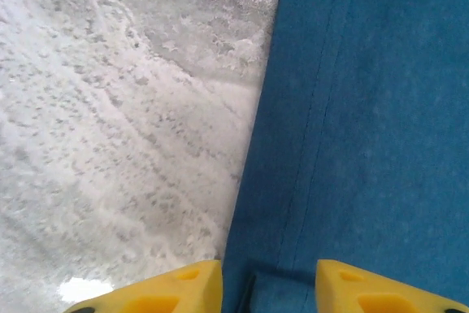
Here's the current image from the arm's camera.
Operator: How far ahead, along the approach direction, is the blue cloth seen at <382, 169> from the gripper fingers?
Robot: 0.041 m
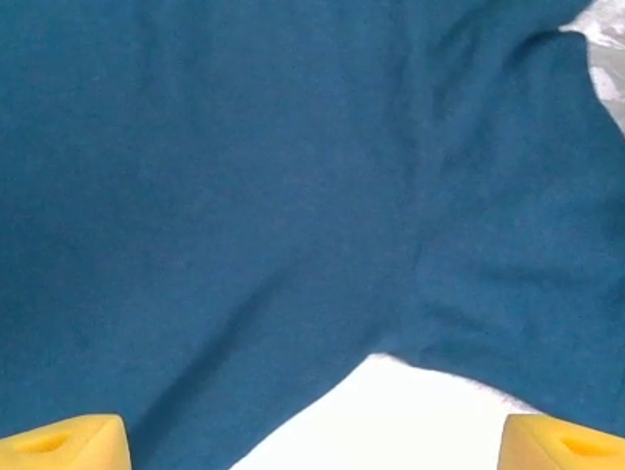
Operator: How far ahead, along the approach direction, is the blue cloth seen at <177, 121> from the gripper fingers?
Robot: 0.155 m
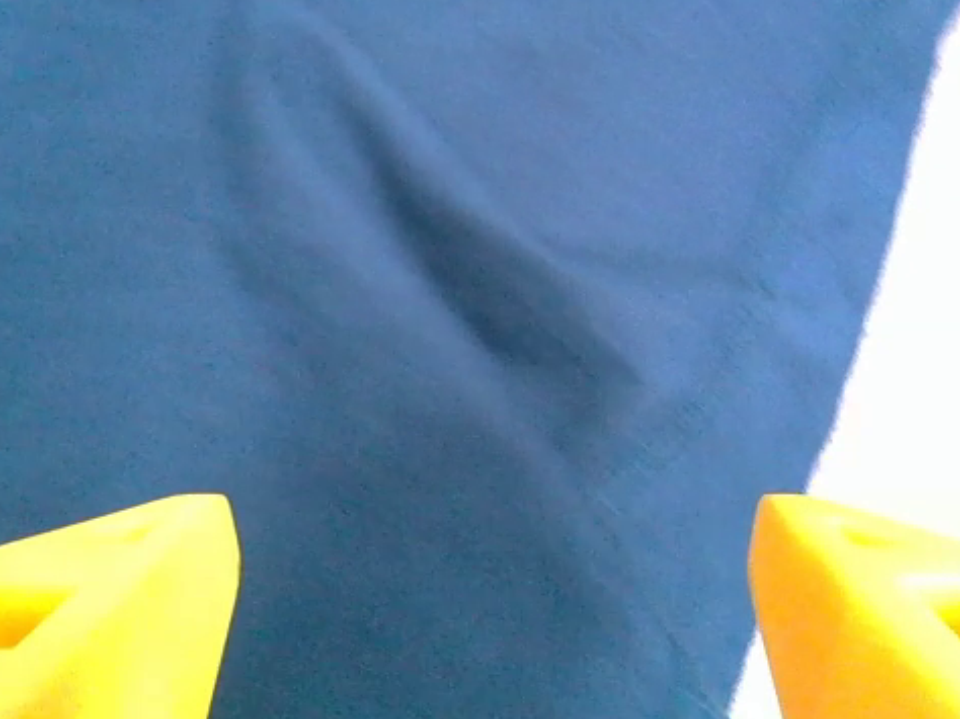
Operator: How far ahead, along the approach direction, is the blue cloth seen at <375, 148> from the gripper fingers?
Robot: 0.111 m
